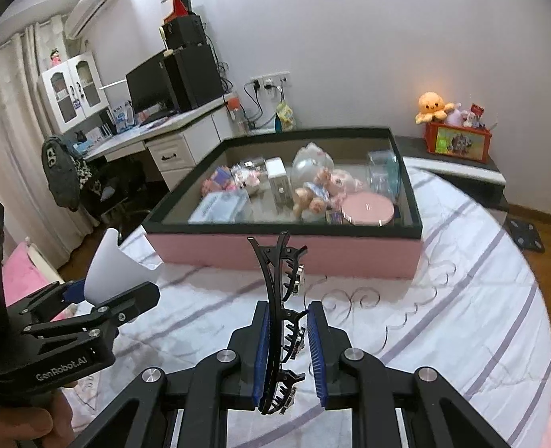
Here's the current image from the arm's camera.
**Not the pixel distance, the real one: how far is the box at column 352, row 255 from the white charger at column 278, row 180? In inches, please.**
Approx. 5.6 in

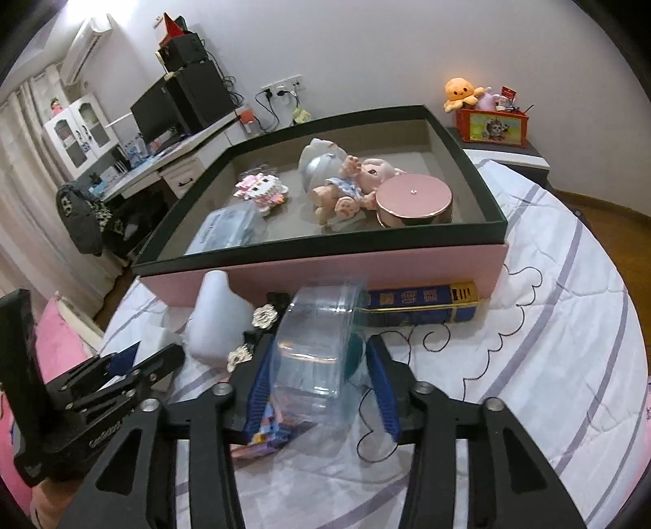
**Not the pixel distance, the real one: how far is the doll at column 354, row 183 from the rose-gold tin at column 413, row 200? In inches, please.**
Approx. 2.8 in

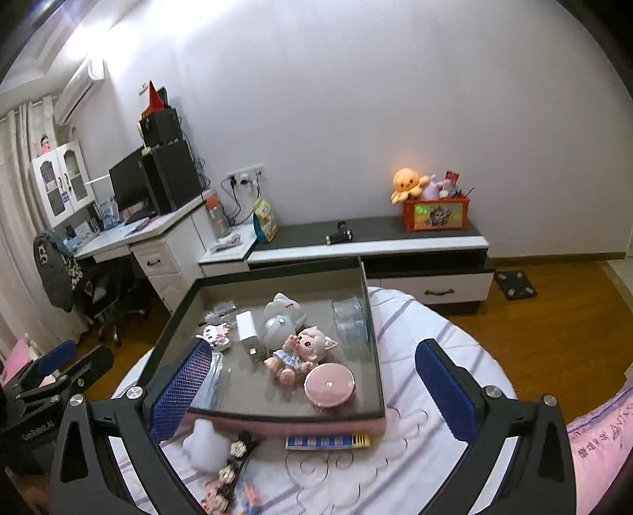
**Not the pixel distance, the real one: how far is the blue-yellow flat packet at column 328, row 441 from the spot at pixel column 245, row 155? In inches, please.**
Approx. 55.0 in

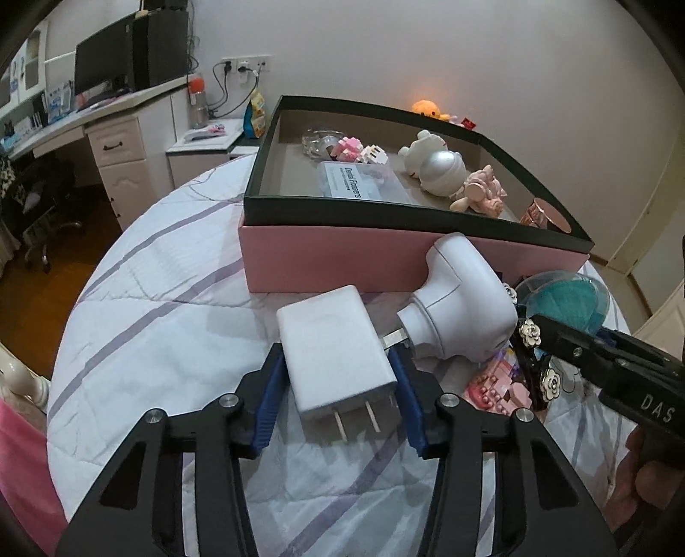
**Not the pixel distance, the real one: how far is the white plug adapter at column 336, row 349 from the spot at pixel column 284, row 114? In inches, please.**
Approx. 10.8 in

